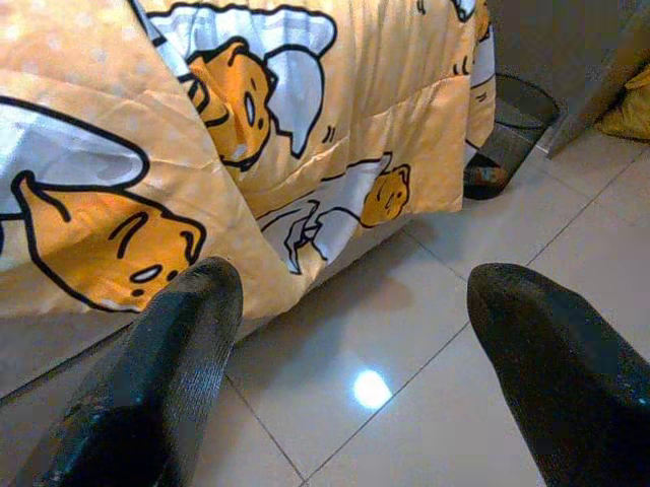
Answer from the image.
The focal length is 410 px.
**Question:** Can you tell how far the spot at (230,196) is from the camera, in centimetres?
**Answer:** 37.6cm.

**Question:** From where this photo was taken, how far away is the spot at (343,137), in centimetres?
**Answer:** 50.8cm.

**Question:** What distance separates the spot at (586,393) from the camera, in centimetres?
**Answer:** 6.3cm.

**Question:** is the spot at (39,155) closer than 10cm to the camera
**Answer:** No.

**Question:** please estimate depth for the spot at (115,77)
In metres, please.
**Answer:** 0.309m.

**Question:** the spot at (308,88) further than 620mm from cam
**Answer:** No.

